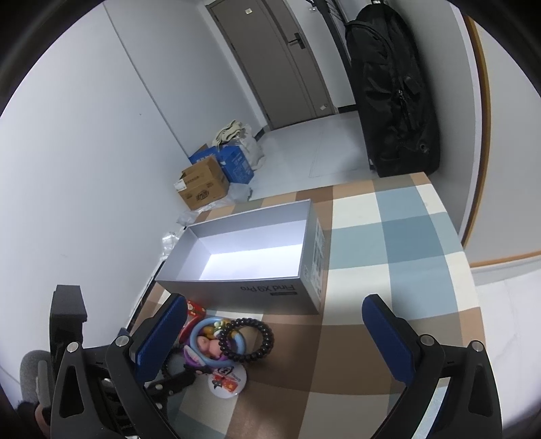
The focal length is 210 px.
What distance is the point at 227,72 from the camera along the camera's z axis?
1.71 meters

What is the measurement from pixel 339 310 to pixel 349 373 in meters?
0.06

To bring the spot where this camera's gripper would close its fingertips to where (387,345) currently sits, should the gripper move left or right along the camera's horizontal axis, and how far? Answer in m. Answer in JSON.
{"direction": "right", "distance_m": 0.047}

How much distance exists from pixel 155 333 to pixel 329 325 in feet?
0.47

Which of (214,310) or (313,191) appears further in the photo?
(313,191)

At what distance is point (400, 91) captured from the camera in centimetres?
26.2

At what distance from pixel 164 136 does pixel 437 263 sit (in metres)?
1.43

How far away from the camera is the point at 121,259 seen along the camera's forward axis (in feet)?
2.70

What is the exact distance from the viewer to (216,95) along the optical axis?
156.7cm

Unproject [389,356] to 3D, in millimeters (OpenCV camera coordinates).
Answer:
(48, 52, 68)

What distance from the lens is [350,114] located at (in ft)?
6.11

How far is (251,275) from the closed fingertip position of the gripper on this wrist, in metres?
0.12

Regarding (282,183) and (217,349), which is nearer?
(217,349)

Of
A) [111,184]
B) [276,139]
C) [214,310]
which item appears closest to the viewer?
[214,310]

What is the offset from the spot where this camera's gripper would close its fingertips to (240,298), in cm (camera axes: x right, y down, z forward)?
(-3.4, 2.2, 5.5)

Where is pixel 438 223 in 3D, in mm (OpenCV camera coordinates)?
(184, -13, 183)

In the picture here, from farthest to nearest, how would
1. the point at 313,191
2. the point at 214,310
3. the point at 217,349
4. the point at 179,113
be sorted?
the point at 179,113 > the point at 313,191 > the point at 214,310 > the point at 217,349

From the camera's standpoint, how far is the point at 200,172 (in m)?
1.06

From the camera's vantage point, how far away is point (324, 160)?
1.29 m

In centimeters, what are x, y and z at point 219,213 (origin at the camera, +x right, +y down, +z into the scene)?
(-11.1, -4.1, 39.7)

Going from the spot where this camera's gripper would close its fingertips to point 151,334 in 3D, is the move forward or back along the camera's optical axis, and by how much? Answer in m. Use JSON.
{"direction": "back", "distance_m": 0.063}

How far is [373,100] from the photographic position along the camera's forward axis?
317 mm

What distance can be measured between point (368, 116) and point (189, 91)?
1531 millimetres

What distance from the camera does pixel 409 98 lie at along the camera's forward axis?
26.7 cm

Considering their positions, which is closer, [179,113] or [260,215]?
[260,215]

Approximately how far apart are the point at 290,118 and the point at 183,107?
138.4 centimetres

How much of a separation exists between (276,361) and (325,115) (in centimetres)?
250.6
